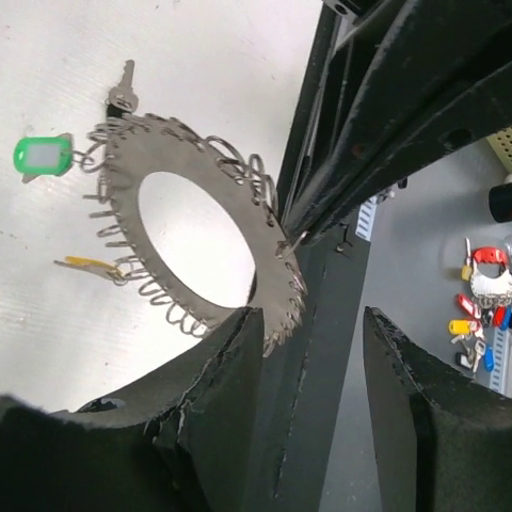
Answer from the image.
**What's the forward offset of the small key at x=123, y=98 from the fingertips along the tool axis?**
29.7cm

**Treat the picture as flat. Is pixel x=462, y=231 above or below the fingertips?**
above

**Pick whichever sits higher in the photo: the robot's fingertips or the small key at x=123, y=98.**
the small key at x=123, y=98

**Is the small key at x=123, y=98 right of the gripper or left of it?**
left

